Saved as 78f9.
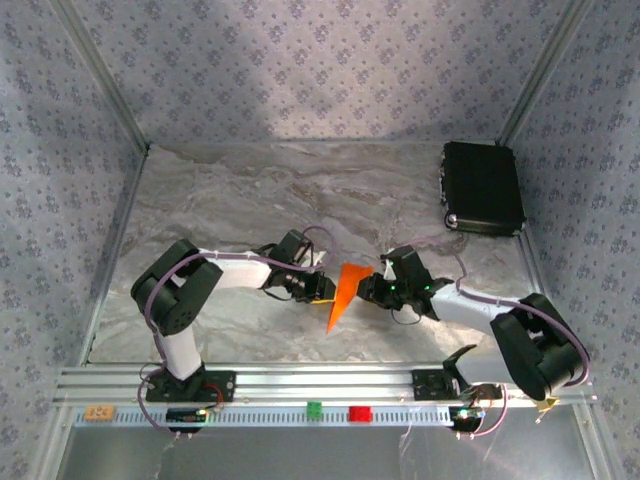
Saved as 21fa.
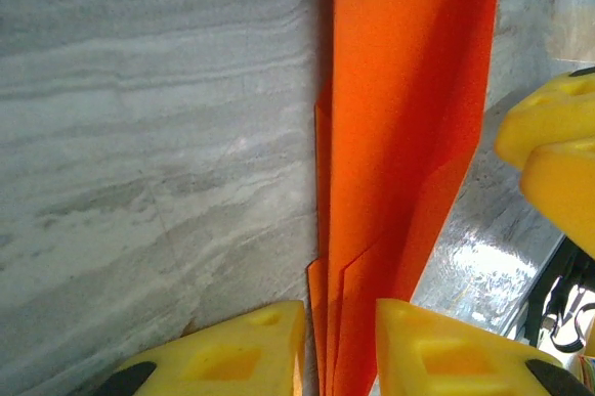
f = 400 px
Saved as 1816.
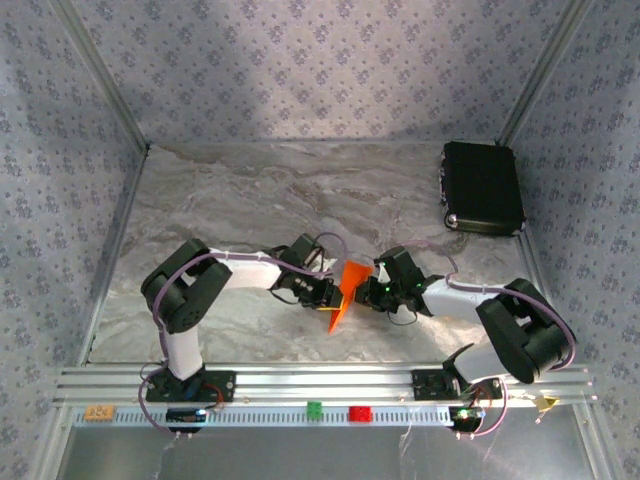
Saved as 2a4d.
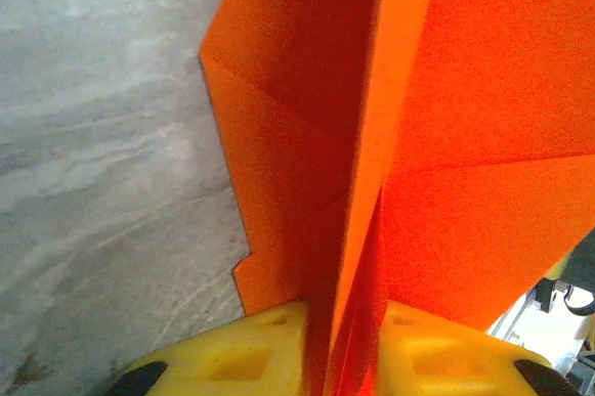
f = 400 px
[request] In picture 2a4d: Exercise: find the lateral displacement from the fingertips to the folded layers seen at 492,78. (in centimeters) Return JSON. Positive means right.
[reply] {"right_cm": 3}
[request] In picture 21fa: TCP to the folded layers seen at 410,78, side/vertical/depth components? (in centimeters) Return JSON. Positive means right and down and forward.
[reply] {"right_cm": 2, "down_cm": -5, "forward_cm": 3}
